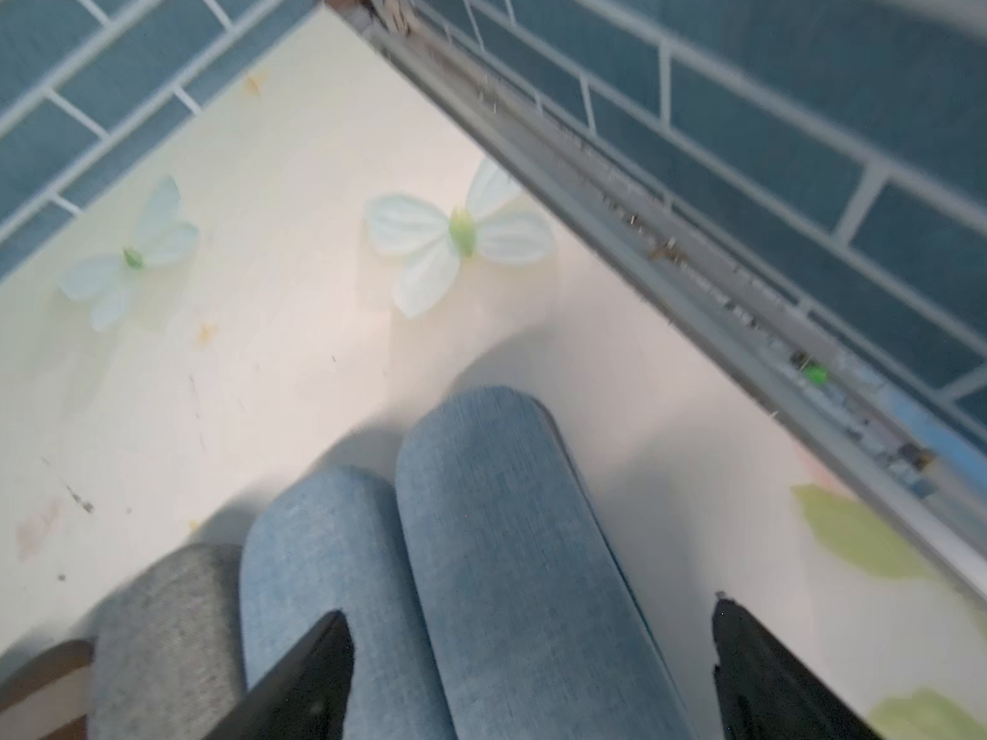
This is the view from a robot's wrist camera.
Query: alignment move for the side wall rail seen at (774, 302) in cm? Answer in a sentence.
Result: Depth aside, aligning with the side wall rail seen at (774, 302) needs a move of 13.0 cm to the right and 1.9 cm up.
Query: i need the depth for the side wall rail seen at (774, 302)
Measure in cm. Answer in a sentence.
Result: The range from the camera to the side wall rail seen at (774, 302) is 22.7 cm.
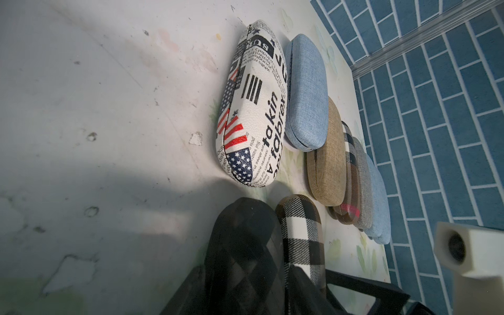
Query: alignment move for the black checked case seen at (245, 232) in cm? Answer in a sentence.
Result: Depth aside, aligning with the black checked case seen at (245, 232) needs a move of 0.0 cm to the left and 1.1 cm up.
Query: i need the depth for the black checked case seen at (245, 232)
Measure in cm. Answer in a sentence.
Result: The range from the camera to the black checked case seen at (245, 232) is 10.3 cm.
